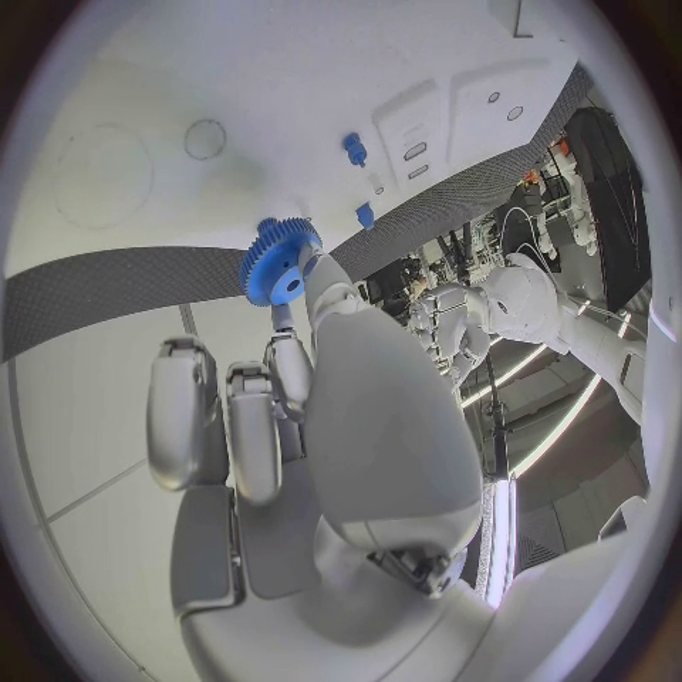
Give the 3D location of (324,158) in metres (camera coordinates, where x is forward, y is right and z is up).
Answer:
(0.125, -0.008, 0.116)

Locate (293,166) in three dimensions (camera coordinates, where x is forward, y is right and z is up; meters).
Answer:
(0.122, -0.032, 0.107)

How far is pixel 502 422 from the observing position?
52.2 cm

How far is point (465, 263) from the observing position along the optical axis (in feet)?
2.040

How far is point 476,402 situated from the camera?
2377 mm

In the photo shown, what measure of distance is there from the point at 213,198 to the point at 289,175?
0.194 feet

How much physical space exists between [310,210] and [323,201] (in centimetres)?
1.7

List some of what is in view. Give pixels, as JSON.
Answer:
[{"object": "gear", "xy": [279, 260]}, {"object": "board", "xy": [128, 87]}]

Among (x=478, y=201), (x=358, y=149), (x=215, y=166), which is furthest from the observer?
(x=478, y=201)

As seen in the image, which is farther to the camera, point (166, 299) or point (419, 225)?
point (419, 225)

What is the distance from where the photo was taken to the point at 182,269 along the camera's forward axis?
171mm

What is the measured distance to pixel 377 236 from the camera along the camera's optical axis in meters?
0.355

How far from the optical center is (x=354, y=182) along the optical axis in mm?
169

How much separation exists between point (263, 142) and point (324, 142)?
0.147ft

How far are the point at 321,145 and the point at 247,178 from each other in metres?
0.057

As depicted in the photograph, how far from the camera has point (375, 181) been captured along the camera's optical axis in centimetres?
17.0

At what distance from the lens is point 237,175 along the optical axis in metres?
0.104

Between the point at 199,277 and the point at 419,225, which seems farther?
the point at 419,225
